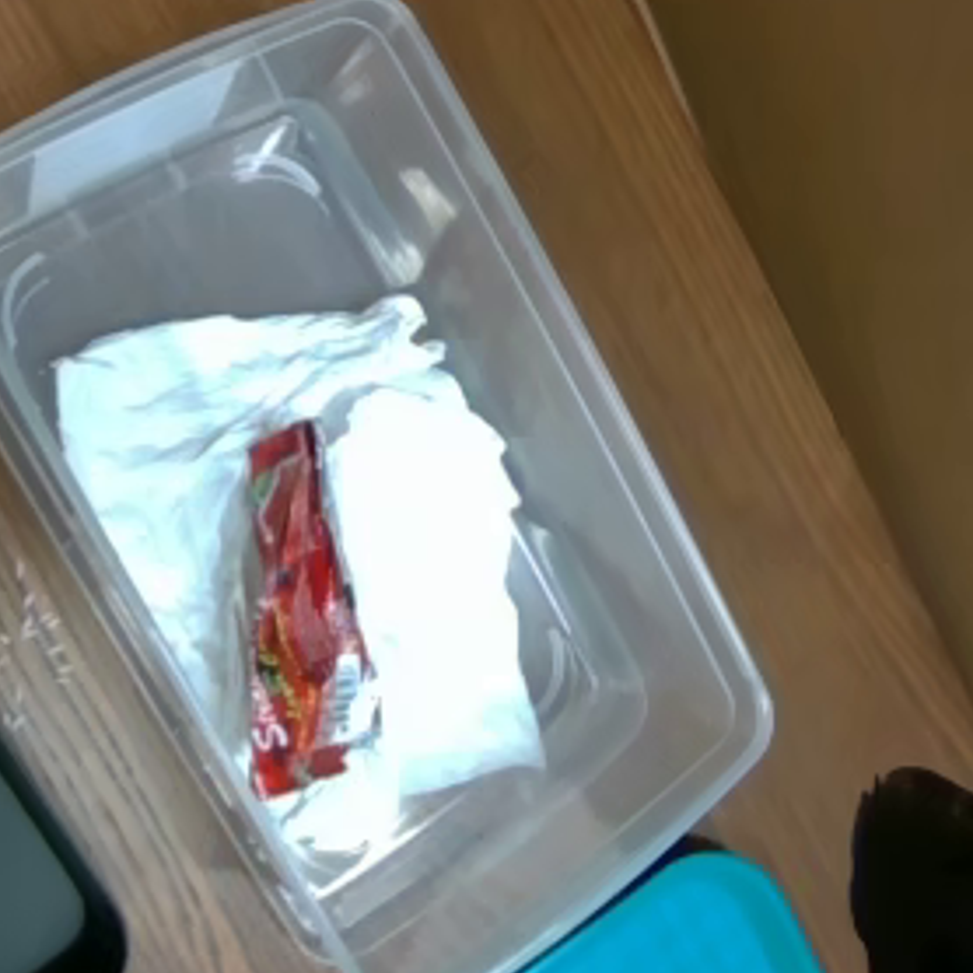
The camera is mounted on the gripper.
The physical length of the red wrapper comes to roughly 13 cm.
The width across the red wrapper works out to 4 cm.
